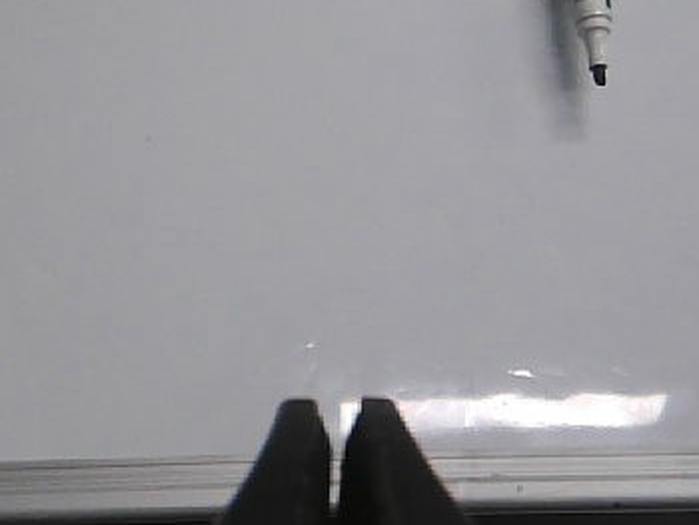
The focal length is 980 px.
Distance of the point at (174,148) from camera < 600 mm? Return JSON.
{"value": true}

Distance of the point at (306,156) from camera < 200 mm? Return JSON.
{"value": false}

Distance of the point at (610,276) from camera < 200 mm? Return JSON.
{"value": false}

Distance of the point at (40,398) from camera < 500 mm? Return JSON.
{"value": true}

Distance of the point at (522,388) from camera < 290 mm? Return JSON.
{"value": false}

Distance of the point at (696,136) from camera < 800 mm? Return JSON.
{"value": true}

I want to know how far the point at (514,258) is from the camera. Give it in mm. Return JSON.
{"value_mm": 370}

